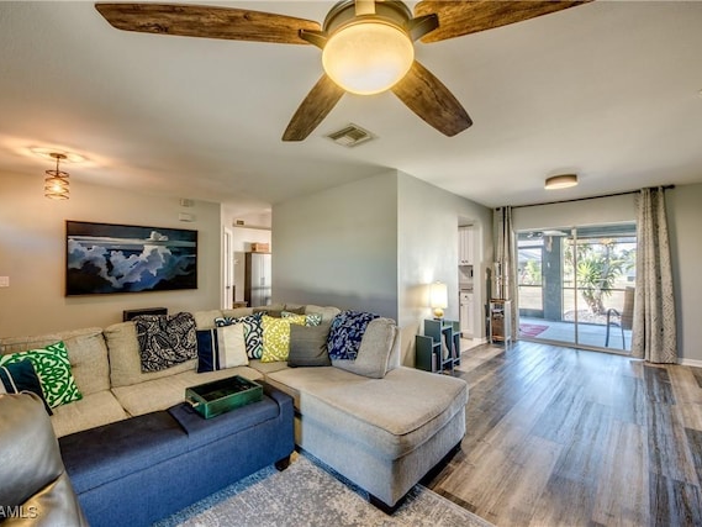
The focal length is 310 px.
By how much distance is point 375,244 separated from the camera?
3.75m

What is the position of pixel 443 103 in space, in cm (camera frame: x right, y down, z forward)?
(49, -85, 167)

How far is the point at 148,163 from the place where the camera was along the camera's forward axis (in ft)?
10.8

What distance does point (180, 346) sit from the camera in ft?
8.63

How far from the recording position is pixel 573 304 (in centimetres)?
540

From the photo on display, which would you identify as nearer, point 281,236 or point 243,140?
point 243,140

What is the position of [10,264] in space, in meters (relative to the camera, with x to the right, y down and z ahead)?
(-3.94, 0.01, 3.58)

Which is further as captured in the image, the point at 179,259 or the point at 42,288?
the point at 179,259

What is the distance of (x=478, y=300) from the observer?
5655 millimetres

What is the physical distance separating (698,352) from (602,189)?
8.28ft

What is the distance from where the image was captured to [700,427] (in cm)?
265

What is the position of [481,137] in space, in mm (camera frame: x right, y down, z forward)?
(1121, -1081, 2722)

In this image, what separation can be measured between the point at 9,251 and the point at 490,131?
17.3ft

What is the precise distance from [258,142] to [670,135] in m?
3.54

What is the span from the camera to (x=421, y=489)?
1.93 meters

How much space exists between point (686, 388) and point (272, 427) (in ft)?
14.7

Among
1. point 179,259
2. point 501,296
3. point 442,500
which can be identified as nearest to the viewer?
point 442,500

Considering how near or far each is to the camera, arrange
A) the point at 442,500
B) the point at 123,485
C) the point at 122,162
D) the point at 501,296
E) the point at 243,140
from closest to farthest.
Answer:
the point at 123,485 < the point at 442,500 < the point at 243,140 < the point at 122,162 < the point at 501,296

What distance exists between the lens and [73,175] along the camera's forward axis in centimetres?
371

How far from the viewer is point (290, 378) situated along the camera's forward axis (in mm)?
2409

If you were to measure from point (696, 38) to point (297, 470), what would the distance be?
327 centimetres

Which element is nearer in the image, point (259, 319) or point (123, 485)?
point (123, 485)

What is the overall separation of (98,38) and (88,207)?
3.40 m
